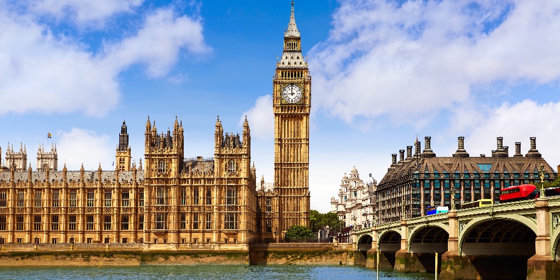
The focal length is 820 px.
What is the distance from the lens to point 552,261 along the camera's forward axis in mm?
66125

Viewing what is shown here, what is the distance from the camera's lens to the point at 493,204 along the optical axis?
79.5 metres

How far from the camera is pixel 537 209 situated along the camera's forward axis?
67.2 metres

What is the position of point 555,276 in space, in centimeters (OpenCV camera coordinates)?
(2214, 1101, 6581)

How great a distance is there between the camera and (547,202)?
66500mm

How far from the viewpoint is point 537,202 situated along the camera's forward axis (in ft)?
220

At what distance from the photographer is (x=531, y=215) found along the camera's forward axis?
70.4 metres

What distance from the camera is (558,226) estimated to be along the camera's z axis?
65.5 m

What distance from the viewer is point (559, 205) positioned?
64.2 meters

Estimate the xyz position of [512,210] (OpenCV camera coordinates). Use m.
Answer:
(20.71, 6.26, 72.88)

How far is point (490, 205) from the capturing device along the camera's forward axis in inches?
3140

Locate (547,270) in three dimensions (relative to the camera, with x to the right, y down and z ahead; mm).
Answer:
(21456, 10475, 65750)

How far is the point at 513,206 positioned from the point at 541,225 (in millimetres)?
5833

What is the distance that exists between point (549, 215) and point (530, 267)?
15.0 feet
